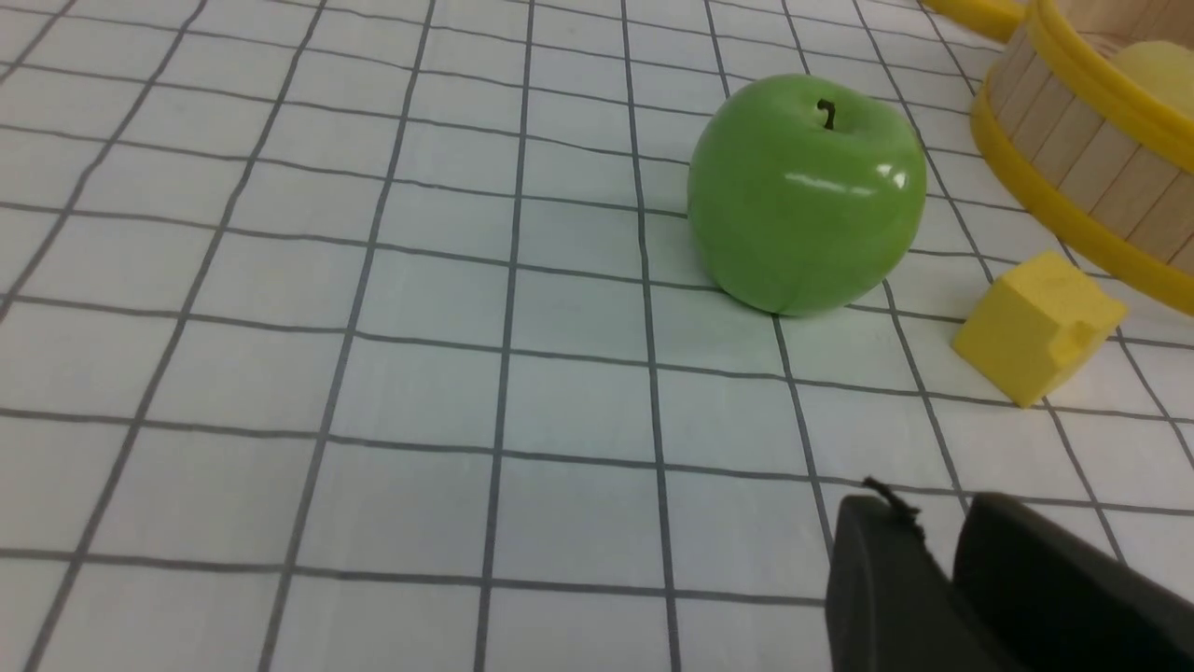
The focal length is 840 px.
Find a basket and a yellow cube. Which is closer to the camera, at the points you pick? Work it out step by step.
Basket: at (1084, 143), depth ≈ 35.8 cm
Yellow cube: at (1042, 320), depth ≈ 28.0 cm
Comparison: 28.0 < 35.8
Closer: yellow cube
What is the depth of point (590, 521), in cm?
23.5
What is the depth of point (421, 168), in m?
0.325
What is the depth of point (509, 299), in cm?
28.7
